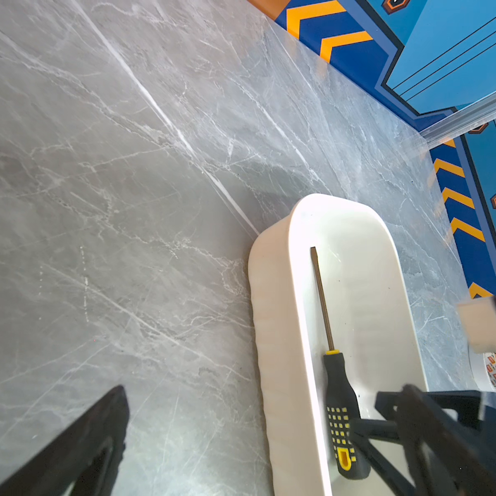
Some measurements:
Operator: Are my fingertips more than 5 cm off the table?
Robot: Yes
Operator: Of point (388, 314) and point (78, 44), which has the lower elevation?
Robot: Point (78, 44)
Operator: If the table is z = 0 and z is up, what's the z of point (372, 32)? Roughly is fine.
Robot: Roughly 6 cm
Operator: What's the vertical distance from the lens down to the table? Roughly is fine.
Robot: Roughly 19 cm
